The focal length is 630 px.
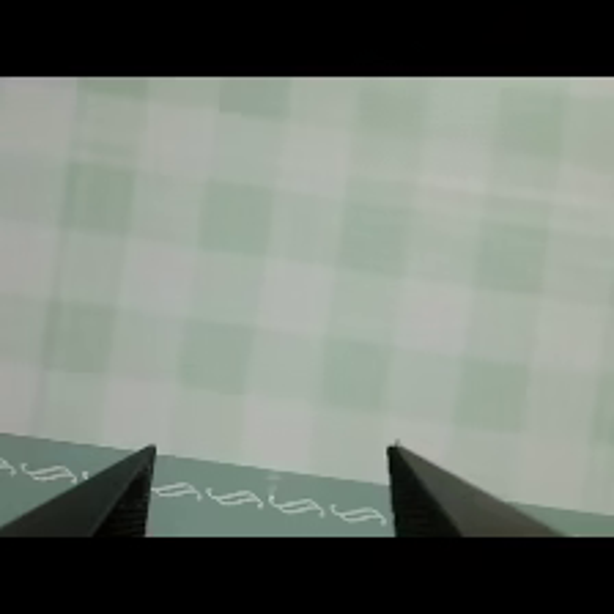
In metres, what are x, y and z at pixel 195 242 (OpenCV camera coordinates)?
(-0.040, -0.057, 0.362)

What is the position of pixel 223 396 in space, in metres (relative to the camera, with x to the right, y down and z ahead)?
(-0.024, 0.031, 0.360)

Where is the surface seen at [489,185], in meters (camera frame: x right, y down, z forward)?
(0.131, -0.092, 0.369)

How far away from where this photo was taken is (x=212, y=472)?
0.358 meters

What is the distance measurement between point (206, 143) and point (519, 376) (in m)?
0.226

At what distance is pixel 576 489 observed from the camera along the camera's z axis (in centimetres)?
36.5

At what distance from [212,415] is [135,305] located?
7.7cm

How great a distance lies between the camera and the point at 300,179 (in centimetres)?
36.6

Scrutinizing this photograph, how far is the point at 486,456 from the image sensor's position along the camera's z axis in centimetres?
36.4

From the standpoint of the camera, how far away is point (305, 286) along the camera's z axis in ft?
1.191

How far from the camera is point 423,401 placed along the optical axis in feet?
1.194

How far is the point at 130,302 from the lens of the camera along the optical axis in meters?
0.360

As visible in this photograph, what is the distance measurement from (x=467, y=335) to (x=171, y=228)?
0.182 m

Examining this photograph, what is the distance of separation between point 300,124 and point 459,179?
0.098 meters

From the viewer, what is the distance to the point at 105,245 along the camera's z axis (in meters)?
0.360

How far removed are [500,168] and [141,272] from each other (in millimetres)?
218

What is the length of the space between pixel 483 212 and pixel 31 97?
27.0 centimetres

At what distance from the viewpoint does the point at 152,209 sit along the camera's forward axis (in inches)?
14.24
